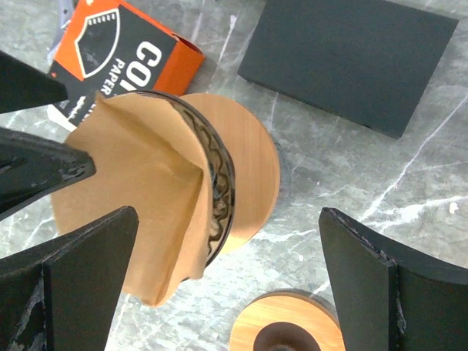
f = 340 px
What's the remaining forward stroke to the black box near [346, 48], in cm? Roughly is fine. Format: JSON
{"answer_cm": 18}
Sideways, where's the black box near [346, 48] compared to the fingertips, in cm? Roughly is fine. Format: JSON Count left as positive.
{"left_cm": -10}
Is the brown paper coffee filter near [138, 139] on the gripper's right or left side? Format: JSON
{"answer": "left"}
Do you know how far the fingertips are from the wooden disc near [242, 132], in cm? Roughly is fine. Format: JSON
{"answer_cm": 10}
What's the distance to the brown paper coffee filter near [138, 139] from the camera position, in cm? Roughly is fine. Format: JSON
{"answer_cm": 20}
